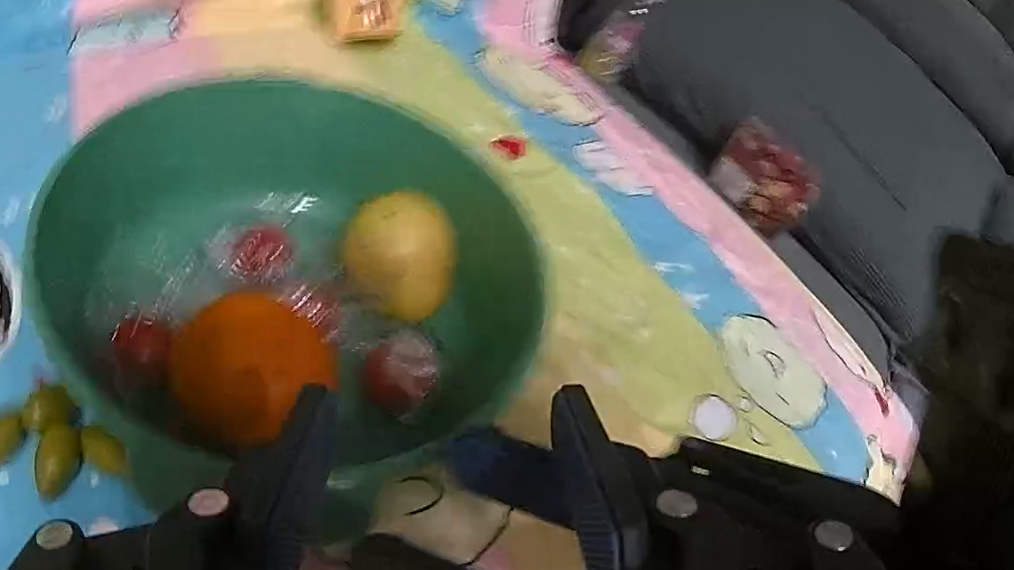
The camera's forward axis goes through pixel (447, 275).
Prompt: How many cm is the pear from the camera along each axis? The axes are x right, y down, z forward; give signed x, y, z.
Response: (-2.4, -0.3, 24.7)

